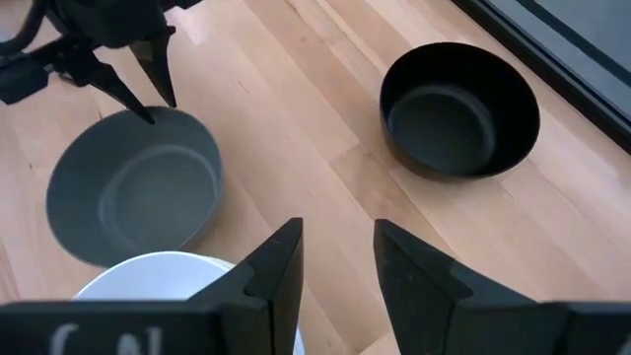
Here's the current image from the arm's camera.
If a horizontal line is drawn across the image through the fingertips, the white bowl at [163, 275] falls below it.
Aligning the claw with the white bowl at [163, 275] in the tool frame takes 4.5 inches left and 3.2 inches down.
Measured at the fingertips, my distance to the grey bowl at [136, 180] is 12.8 inches.
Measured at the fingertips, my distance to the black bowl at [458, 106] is 13.3 inches.
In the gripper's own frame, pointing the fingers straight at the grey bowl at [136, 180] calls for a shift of 8.4 inches left and 2.8 inches down.
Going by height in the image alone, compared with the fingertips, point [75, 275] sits lower.
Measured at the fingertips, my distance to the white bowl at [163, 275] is 6.4 inches.
